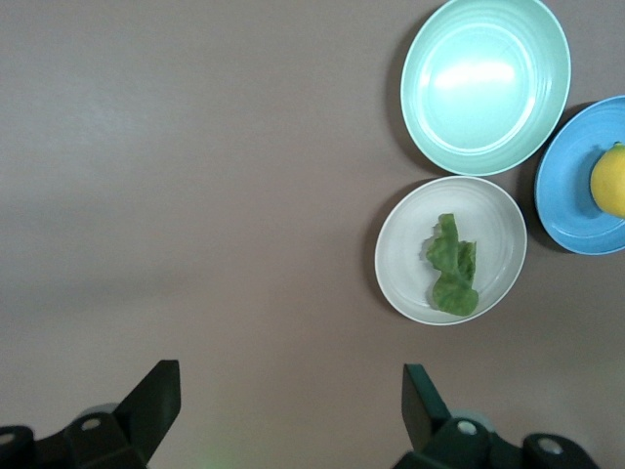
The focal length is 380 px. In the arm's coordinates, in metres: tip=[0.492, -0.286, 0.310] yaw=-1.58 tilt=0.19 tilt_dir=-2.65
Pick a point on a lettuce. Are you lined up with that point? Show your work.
Lettuce: pixel (454, 278)
Spot straight below the gripper: (283, 225)
Gap right in the picture ≈ 0.209 m
Gap up in the picture ≈ -0.067 m
Picture right, in the arm's axes = (cos(yaw), sin(yaw)) = (cos(-1.58), sin(-1.58)) = (-0.009, -1.000)
Picture up, in the arm's axes = (-sin(yaw), cos(yaw)) = (1.000, -0.009)
Move = gap right * picture right + gap up * picture up = 0.209 * (-0.009, -1.000) + (-0.067) * (1.000, -0.009) = (-0.069, -0.208) m
Target = tip + move = (0.492, -0.286) + (-0.069, -0.208) = (0.423, -0.494) m
Distance to move = sqrt((-0.069)^2 + (-0.208)^2) = 0.219 m
Lined up (within 0.02 m)? 0.219 >= 0.02, so no
